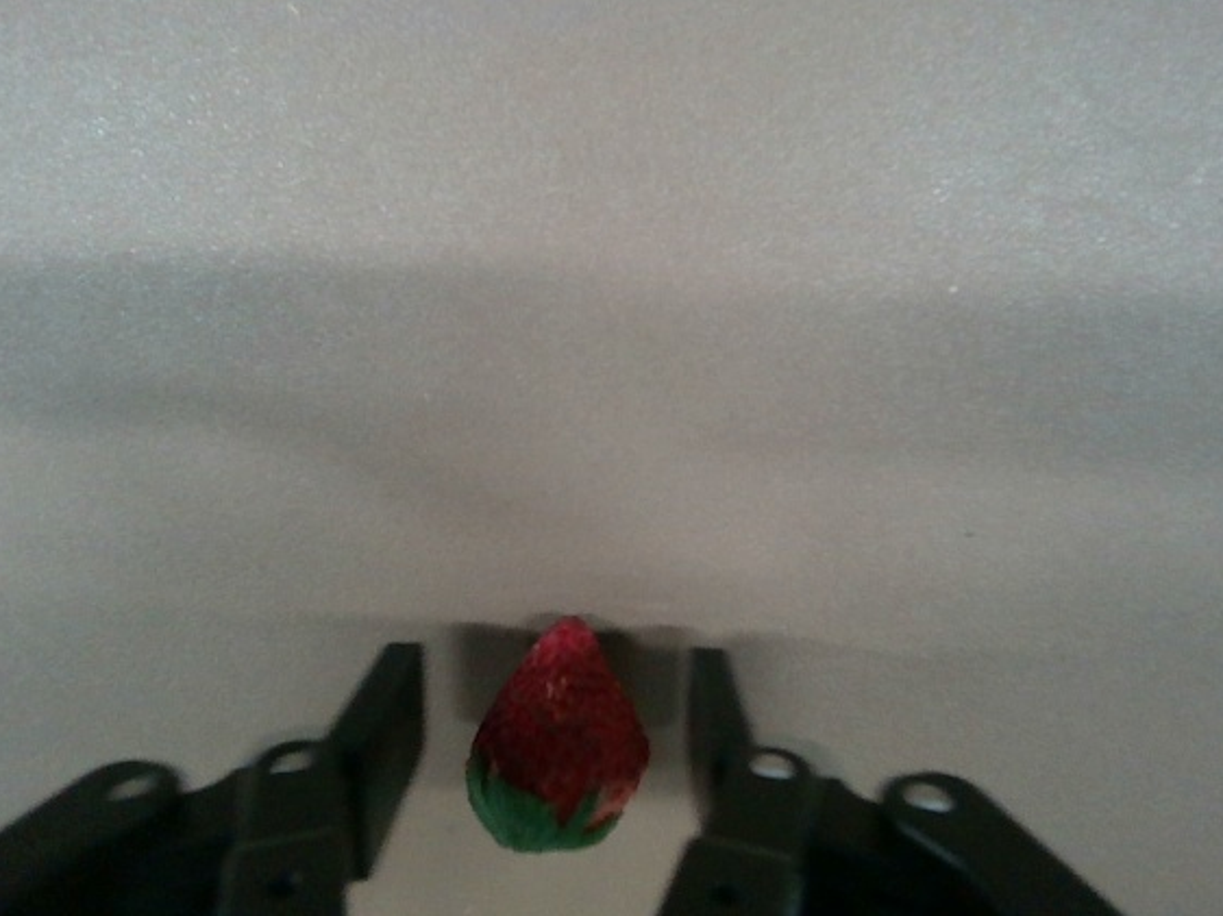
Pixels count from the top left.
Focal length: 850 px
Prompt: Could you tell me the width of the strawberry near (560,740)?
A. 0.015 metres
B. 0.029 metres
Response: B.

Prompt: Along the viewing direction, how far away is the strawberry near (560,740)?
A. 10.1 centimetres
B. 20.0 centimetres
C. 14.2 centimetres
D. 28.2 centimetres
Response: C.

